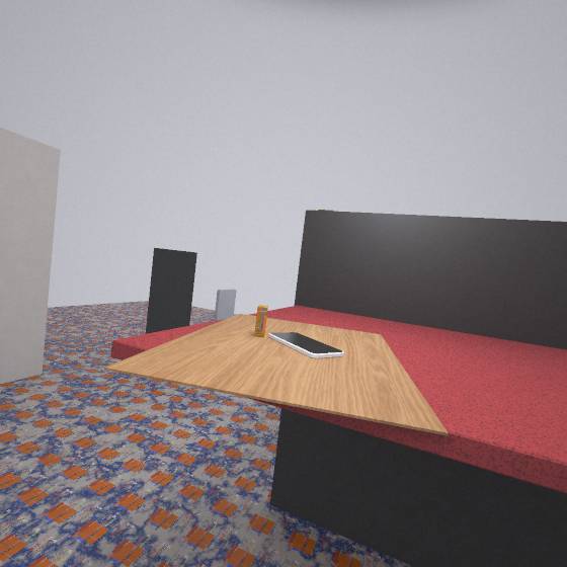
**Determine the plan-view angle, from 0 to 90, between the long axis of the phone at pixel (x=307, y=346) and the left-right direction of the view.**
57 degrees

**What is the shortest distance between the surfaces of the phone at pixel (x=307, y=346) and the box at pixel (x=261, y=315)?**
0.8 centimeters

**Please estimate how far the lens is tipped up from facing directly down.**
87 degrees

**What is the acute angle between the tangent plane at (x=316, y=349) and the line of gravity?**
89 degrees

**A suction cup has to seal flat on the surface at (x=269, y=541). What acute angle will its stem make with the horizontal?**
90 degrees

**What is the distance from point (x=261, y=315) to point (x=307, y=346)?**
11.3 centimeters

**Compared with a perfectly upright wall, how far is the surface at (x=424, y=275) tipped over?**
0 degrees

